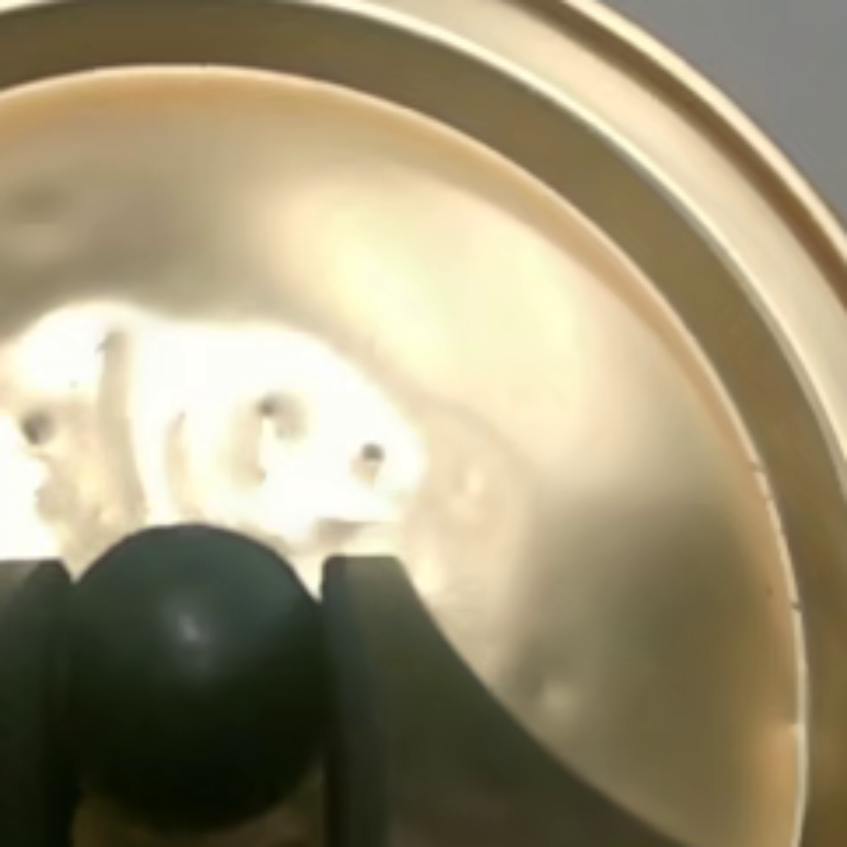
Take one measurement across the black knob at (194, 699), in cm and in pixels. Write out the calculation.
True span ≈ 2.5 cm
Endpoints: (194, 526), (194, 827)
Span in pixels = 827 - 526 = 301 px
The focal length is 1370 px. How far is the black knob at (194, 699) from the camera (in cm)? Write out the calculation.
Distance from the camera = focal length × true span / span in pixels = 1370 × 2.5 / 301 = 11.4 cm
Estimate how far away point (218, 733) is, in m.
0.112
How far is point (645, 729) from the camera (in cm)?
14.2
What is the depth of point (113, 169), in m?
0.149
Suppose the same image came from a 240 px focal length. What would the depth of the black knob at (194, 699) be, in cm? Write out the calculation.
Distance from the camera = focal length × true span / span in pixels = 240 × 2.5 / 301 = 2.0 cm
